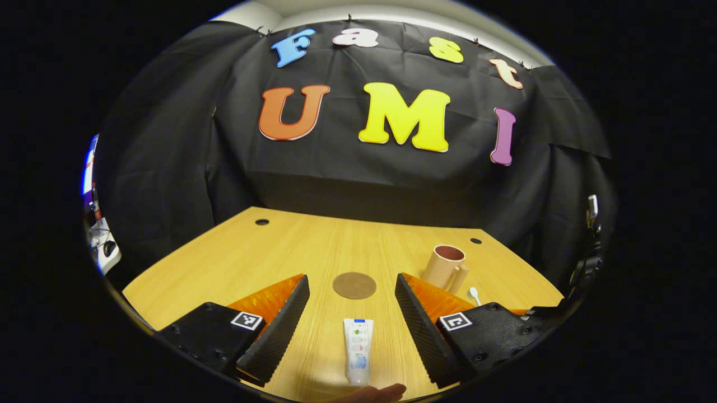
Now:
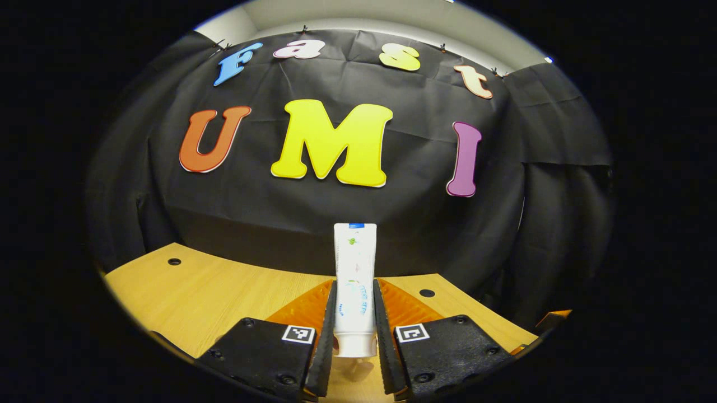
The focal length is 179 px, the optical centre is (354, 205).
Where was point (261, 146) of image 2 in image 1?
[346, 118]
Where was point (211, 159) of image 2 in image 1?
[298, 128]
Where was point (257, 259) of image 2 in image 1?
[344, 210]
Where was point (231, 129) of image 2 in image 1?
[314, 104]
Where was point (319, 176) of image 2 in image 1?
[399, 141]
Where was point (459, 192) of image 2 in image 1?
[500, 161]
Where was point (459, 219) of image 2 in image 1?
[499, 183]
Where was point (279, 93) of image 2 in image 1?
[353, 75]
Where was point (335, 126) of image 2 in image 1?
[408, 105]
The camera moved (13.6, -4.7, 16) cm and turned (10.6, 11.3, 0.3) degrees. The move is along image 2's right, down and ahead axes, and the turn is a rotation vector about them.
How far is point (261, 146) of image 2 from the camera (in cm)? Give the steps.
Same point in image 1: (346, 118)
Lens distortion: too large to triangulate
Estimated depth ~ 46.1 cm
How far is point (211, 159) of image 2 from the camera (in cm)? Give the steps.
Same point in image 1: (298, 128)
Lens distortion: too large to triangulate
Estimated depth ~ 42.5 cm
